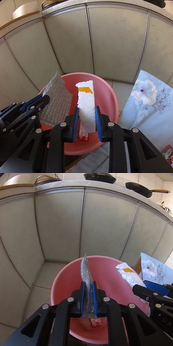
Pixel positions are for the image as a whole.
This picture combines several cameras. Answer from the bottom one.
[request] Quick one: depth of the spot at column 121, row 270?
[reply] The depth is 15.1 cm.
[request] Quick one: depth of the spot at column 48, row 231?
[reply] The depth is 60.7 cm.
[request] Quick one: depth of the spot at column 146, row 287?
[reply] The depth is 11.7 cm.
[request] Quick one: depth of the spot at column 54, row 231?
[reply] The depth is 61.2 cm.
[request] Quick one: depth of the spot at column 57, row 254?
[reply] The depth is 77.4 cm.
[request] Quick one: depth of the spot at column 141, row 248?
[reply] The depth is 67.0 cm.
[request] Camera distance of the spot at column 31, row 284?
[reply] About 55.5 cm.
